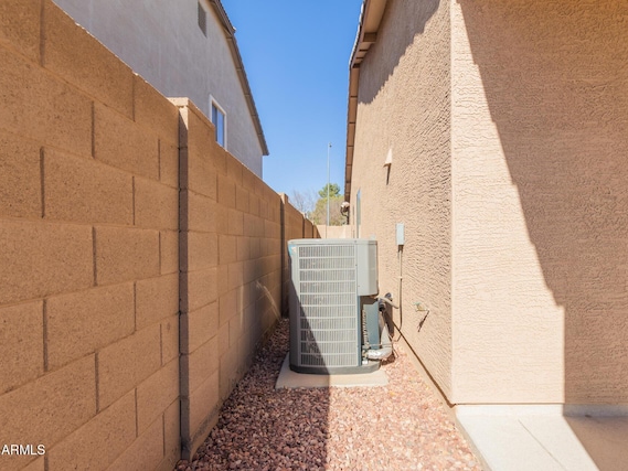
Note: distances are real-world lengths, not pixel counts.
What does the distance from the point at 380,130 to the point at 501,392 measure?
4.28 metres

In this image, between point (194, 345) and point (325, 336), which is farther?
point (325, 336)

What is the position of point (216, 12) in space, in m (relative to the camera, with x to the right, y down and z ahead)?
(-2.74, -6.30, 9.86)

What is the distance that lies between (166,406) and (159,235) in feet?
3.24

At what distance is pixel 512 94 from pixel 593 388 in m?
2.26

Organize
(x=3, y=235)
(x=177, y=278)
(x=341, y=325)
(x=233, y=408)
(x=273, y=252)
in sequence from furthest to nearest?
(x=273, y=252), (x=341, y=325), (x=233, y=408), (x=177, y=278), (x=3, y=235)

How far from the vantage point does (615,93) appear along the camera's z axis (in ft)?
8.39

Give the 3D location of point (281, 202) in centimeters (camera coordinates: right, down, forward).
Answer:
(-57, -60, 626)

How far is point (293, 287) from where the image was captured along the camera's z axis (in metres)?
3.68

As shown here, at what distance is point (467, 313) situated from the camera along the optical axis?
2.57 meters

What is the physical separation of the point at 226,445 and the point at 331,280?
1.73 meters

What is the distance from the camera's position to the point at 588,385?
8.28 ft

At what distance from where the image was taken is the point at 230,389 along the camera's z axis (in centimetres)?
310

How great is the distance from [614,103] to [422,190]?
154 cm

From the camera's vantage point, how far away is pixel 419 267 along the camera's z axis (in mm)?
3466

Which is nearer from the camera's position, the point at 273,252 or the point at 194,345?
the point at 194,345

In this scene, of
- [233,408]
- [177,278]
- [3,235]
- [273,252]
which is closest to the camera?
[3,235]

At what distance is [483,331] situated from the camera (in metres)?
2.56

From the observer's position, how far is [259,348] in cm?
438

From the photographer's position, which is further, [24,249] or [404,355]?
[404,355]

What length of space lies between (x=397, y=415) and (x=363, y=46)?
20.9 ft

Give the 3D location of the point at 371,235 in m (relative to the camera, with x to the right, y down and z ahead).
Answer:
(1.17, 0.00, 7.04)

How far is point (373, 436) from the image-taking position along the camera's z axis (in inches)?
98.9
